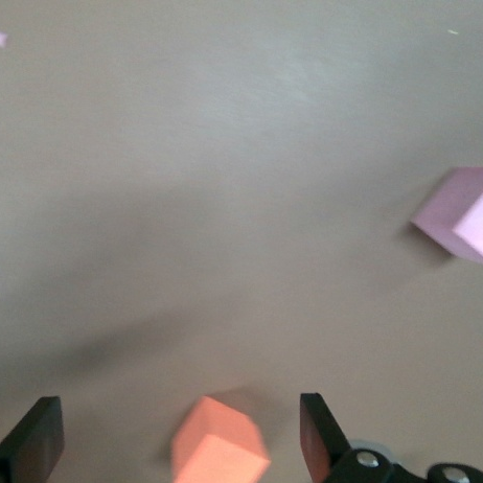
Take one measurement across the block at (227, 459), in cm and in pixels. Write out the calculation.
Actual size ≈ 9.1 cm
Endpoints: (175, 435), (261, 475)
Apparent size = sqrt((261 - 175)^2 + (475 - 435)^2) = 95 px
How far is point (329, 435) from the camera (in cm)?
11.9
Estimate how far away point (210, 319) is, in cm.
37.8
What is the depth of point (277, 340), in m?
0.389
